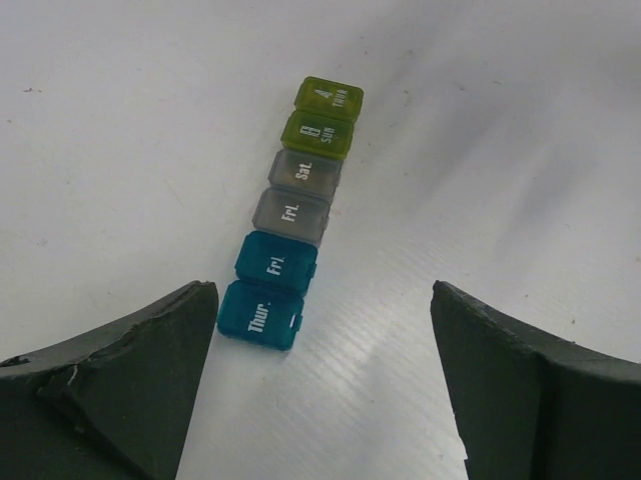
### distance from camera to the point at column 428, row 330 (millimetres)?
Roughly 218 millimetres.

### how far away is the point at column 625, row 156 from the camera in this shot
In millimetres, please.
That's 275 millimetres.

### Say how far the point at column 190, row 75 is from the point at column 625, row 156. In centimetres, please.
Straight line: 31.6 centimetres.

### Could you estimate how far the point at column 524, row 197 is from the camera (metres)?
0.257 metres from the camera.

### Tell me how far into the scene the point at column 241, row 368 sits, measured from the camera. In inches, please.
8.1 inches or so.

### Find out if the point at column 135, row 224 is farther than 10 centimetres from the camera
Yes.

